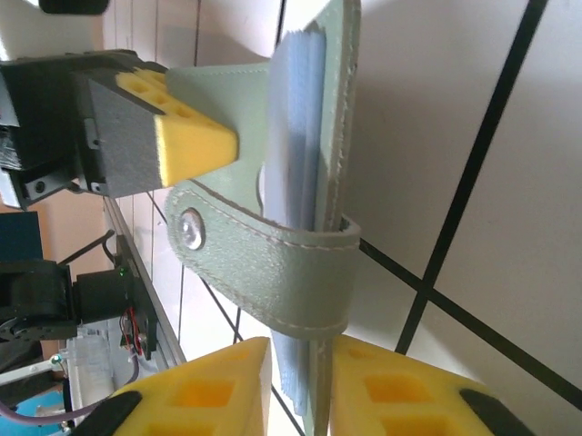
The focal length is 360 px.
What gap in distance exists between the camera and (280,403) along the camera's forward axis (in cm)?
17.5

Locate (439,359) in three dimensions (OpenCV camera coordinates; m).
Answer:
(0.041, 0.038, 0.098)

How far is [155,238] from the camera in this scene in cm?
36.6

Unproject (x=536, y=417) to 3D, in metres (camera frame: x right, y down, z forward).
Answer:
(0.054, 0.043, 0.079)

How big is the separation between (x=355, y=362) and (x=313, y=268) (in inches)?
1.02

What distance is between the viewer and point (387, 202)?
0.108 metres

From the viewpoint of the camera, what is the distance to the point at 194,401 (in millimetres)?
71

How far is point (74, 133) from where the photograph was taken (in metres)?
0.175

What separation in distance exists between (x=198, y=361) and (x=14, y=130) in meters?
0.140

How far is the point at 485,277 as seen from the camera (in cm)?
8.5

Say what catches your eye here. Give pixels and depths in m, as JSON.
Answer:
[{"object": "closing strap", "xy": [273, 263], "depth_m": 0.064}]

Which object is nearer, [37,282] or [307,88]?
[307,88]

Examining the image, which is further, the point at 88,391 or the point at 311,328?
the point at 88,391

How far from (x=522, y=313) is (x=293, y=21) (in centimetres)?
12.6

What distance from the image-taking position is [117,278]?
1.463ft

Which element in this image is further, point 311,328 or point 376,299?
point 376,299

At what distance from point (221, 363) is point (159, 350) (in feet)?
1.181

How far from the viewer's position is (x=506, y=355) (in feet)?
0.271
